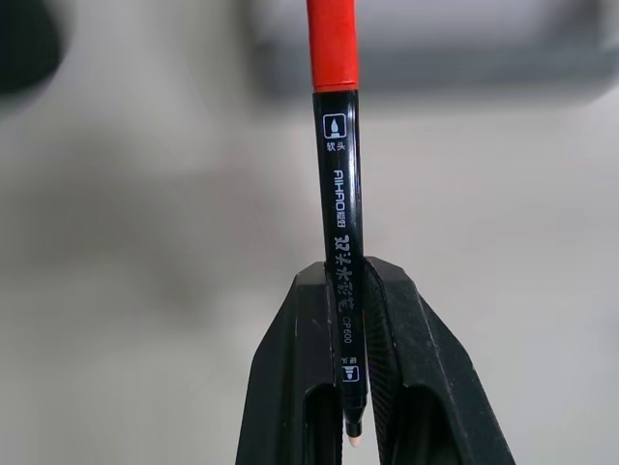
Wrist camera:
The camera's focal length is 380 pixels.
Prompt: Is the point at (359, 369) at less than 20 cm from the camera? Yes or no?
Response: yes

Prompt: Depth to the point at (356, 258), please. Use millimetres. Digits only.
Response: 95

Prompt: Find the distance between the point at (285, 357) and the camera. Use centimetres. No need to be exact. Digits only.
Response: 7

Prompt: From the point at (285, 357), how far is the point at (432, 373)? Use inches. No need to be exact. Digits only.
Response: 1

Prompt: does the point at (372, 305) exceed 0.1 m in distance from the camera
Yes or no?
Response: no

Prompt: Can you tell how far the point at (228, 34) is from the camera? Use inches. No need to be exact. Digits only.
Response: 6

